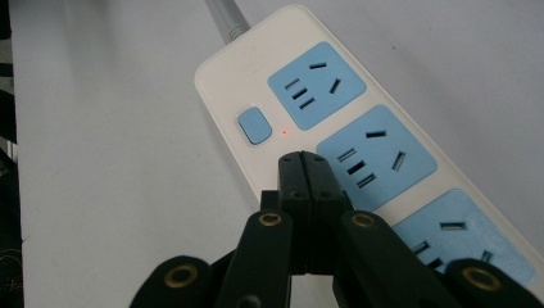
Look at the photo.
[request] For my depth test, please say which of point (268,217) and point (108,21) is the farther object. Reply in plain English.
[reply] Point (108,21) is further.
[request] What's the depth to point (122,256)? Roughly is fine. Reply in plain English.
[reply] I'd say 16 centimetres.
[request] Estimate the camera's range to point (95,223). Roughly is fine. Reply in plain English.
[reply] 17 centimetres or so.
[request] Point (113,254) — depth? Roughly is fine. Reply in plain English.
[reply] 16 centimetres from the camera.
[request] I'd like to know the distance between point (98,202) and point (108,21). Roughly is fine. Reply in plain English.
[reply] The distance is about 15 centimetres.
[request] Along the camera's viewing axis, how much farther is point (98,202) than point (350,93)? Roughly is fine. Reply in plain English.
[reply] The gap is 6 centimetres.
